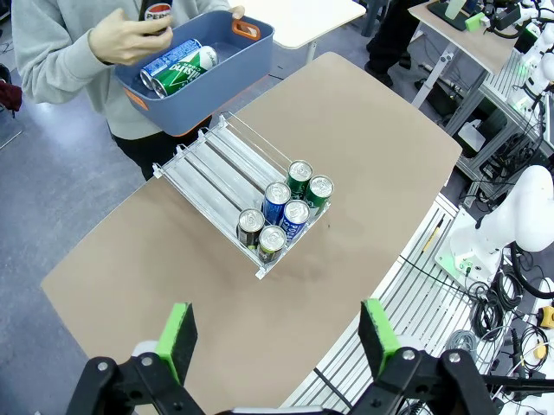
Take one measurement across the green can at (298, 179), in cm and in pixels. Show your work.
Real size ≈ 4.3 cm
Opposite edges: (287, 176), (307, 183)
Apparent size = √((307 - 287)² + (183 - 176)²) = 21 px
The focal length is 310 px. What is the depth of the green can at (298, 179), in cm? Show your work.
Distance = focal length · real size / apparent size = 310 · 4.3 / 21 = 63.5 cm
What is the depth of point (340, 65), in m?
1.012
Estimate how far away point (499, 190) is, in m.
1.803
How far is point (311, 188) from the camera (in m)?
0.626
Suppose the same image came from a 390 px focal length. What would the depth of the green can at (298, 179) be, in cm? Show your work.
Distance = focal length · real size / apparent size = 390 · 4.3 / 21 = 79.9 cm
